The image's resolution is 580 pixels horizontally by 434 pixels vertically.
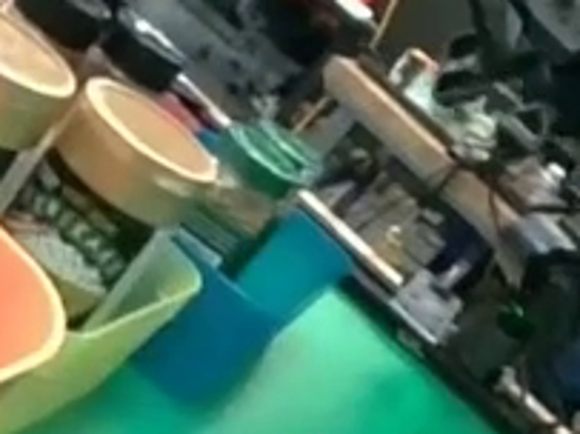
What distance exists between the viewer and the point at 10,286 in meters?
0.293

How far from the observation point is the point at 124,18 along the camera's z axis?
539 millimetres

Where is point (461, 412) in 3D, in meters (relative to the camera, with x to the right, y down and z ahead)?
(0.135, 0.155, 0.718)

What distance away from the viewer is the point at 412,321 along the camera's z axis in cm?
81.2

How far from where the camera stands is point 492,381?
0.784 meters

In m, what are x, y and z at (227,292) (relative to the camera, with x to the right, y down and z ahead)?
(-0.029, 0.036, 0.431)

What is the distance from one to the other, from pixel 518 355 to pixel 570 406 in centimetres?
7.0

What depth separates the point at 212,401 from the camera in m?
0.485

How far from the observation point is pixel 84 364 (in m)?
0.357

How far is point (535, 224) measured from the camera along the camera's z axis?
71.7 centimetres

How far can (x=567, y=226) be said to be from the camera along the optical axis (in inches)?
28.04

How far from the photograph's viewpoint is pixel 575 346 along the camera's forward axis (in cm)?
75.0

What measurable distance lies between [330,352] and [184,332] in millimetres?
209

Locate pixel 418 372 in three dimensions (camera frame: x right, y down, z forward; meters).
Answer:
(0.101, 0.124, 0.725)
